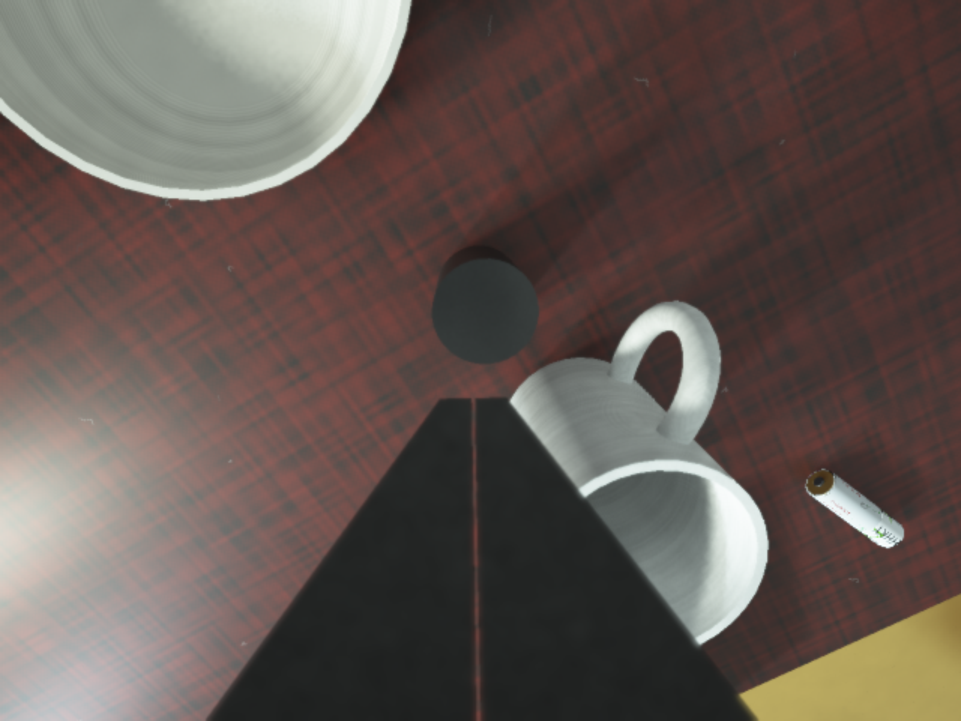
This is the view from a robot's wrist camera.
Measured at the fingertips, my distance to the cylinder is 7 cm.
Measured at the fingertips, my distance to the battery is 23 cm.
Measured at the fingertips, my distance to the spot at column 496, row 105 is 14 cm.
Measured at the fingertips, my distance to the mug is 13 cm.
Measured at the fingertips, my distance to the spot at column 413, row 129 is 13 cm.
